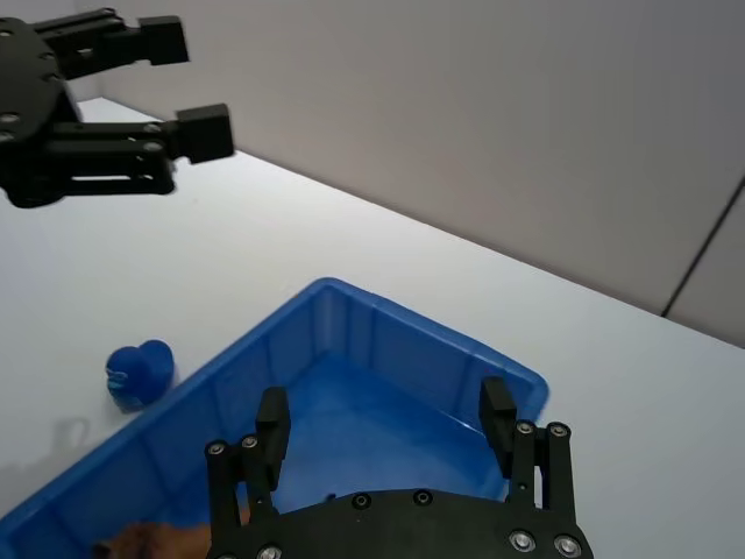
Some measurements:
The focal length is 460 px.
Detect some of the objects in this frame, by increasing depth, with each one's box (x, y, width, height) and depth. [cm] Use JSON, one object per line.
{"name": "blue rubber duck", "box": [106, 340, 69, 72], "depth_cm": 31.9}
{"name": "blue plastic bin", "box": [0, 280, 548, 279], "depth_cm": 34.7}

